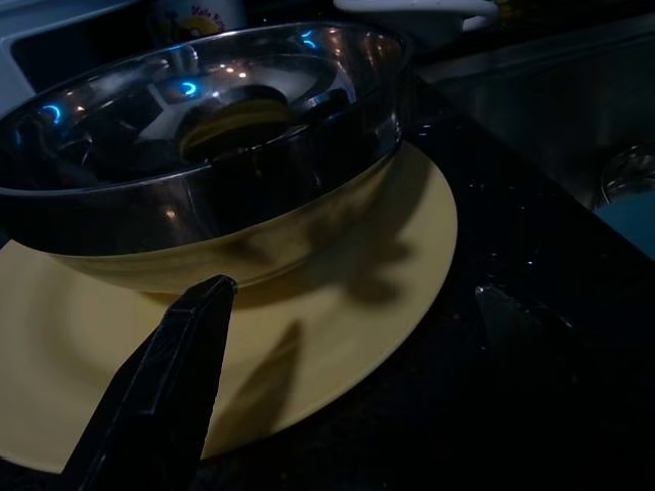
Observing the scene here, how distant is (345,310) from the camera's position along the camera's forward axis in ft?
0.480

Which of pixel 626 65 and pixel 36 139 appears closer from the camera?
pixel 36 139

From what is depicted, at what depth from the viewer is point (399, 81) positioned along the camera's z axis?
13.9 cm

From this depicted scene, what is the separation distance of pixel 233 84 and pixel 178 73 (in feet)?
0.097

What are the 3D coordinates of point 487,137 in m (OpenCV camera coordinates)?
(0.097, -0.063, 0.256)

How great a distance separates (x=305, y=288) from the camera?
0.531ft

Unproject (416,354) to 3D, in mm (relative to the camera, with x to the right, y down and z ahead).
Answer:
(28, 38, 136)

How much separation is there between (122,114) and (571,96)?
448 millimetres

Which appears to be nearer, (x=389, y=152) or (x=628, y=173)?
(x=389, y=152)

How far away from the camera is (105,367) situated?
0.144 m

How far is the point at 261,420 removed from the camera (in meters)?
0.119

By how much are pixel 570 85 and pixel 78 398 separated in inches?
19.93

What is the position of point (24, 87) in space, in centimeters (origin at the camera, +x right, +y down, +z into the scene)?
(-18.7, -9.3, 25.4)

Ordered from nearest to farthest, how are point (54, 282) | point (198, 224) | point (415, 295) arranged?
point (198, 224) < point (415, 295) < point (54, 282)

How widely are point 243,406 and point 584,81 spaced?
1.601 ft

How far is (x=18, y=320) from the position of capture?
16.7 centimetres

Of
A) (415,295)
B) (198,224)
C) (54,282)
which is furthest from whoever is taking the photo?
(54,282)

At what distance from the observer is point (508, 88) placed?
1.421ft

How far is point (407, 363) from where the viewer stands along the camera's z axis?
0.134 meters

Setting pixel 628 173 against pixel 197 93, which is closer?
pixel 197 93

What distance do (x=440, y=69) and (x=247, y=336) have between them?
36.7cm

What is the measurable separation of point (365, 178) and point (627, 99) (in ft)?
1.559

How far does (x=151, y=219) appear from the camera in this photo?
0.111 meters
